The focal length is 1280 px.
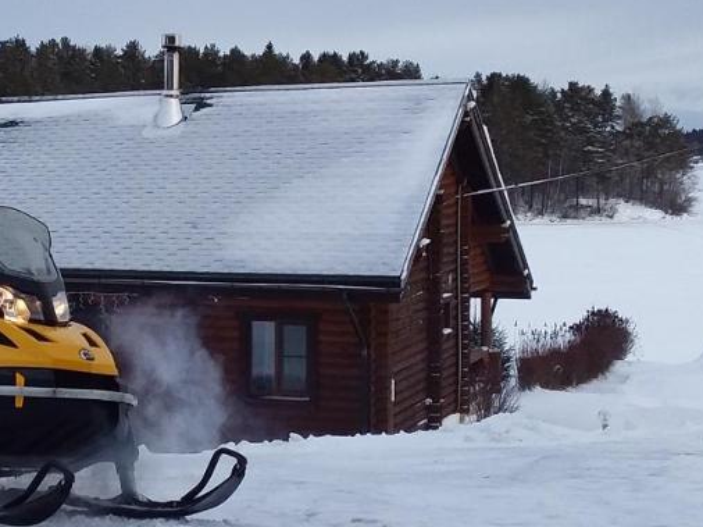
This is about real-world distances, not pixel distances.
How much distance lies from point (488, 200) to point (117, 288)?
7152mm

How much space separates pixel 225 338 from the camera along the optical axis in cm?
1803

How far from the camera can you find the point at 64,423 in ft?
24.5

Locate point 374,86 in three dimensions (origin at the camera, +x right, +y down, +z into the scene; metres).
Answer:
(0.35, -2.83, 20.90)

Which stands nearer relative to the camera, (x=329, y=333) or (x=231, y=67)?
(x=329, y=333)

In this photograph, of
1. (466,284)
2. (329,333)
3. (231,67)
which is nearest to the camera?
(329,333)

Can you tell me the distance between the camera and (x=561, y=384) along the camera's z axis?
27574 millimetres

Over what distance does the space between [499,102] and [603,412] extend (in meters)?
58.6

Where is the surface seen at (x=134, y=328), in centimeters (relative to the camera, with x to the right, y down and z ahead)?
(-319, 96, 1864)

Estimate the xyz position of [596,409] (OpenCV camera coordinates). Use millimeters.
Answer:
(4086, 2461, 22126)

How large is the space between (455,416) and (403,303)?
312 centimetres

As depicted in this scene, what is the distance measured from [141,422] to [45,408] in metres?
11.3

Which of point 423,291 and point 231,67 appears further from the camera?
point 231,67

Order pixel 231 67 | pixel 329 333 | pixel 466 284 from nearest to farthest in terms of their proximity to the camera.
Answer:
pixel 329 333 → pixel 466 284 → pixel 231 67

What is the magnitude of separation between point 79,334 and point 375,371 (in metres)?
9.86

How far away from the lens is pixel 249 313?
58.6 feet

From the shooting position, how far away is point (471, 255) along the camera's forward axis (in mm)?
22938

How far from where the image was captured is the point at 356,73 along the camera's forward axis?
61445 millimetres

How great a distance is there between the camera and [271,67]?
62.3 meters

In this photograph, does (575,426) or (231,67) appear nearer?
(575,426)

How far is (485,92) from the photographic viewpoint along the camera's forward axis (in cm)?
8150

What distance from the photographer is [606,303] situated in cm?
4296

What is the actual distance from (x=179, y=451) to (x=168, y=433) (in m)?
0.55
